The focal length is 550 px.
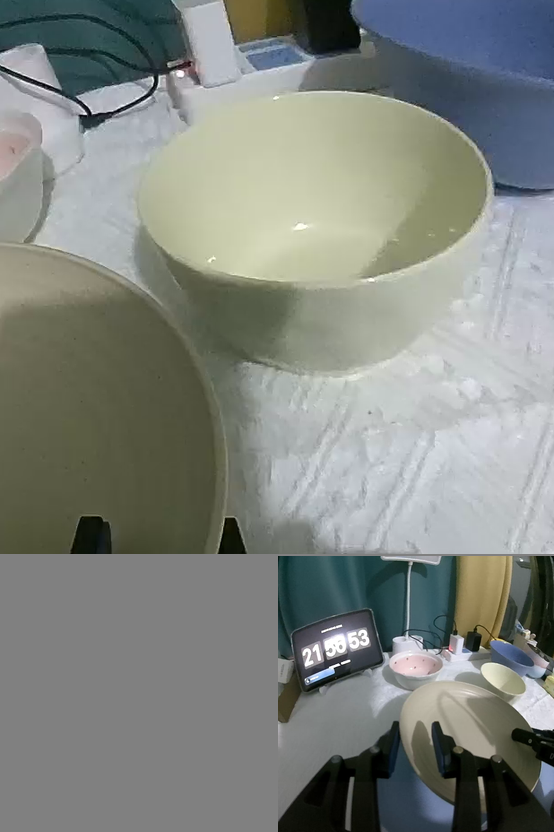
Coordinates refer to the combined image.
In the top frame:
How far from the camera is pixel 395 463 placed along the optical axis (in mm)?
172

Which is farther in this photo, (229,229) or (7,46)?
(7,46)

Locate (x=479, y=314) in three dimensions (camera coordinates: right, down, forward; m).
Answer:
(0.083, 0.012, 0.215)

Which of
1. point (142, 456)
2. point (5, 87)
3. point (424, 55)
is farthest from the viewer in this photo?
point (5, 87)

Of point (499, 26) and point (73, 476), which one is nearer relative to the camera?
point (73, 476)

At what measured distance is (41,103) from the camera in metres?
0.343

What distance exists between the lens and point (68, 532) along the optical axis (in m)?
0.121

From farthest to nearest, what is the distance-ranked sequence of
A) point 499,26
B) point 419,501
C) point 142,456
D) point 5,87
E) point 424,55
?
point 5,87
point 499,26
point 424,55
point 419,501
point 142,456

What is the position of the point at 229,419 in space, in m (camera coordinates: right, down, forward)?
(-0.016, 0.050, 0.190)

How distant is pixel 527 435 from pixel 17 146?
0.959 ft

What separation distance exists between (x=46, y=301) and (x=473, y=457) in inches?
5.93

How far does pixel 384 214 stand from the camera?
235 millimetres

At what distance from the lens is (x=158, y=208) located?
0.608ft

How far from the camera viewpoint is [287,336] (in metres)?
0.162

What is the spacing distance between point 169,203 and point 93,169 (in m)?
0.161

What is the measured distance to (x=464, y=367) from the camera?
0.197 meters

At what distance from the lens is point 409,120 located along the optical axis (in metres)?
0.210

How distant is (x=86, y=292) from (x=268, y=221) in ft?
0.321

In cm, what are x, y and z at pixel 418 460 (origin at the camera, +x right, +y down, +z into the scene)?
(4.8, 5.8, 17.1)

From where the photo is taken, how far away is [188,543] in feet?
0.347

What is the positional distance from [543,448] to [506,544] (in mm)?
38

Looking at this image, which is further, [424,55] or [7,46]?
[7,46]
